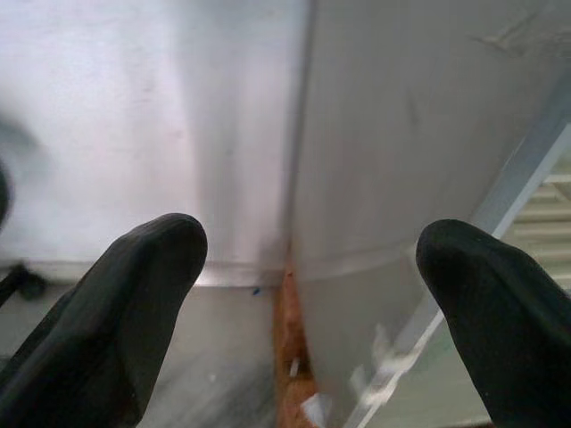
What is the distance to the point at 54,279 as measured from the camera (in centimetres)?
88.3

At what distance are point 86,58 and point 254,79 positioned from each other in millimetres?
247

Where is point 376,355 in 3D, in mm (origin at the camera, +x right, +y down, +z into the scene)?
(79, 126, 322)

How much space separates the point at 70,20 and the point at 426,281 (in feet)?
1.937

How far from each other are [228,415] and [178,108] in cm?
61.3

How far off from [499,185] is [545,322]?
126 millimetres

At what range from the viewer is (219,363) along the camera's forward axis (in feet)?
2.671

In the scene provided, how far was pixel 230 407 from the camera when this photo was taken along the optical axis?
0.757m

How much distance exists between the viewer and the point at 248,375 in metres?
0.803

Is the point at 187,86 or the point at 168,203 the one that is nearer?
the point at 187,86

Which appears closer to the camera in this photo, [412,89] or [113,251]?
[113,251]

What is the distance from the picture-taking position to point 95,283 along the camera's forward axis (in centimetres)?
6.4

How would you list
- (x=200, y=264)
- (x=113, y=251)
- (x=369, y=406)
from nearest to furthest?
(x=113, y=251) < (x=200, y=264) < (x=369, y=406)

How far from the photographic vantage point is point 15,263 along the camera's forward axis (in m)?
0.840

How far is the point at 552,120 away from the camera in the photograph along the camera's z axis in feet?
0.462

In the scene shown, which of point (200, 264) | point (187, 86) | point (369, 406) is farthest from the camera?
point (187, 86)

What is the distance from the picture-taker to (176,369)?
79.7cm

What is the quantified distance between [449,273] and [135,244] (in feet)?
0.237

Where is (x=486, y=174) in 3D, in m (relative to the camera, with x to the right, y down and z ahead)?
(0.096, -0.019, 0.174)

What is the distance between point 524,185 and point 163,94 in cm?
54.5

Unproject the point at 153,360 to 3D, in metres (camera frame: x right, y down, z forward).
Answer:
(-0.028, 0.030, 0.074)

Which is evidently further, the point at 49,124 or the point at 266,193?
the point at 266,193

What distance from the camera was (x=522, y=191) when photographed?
0.162m
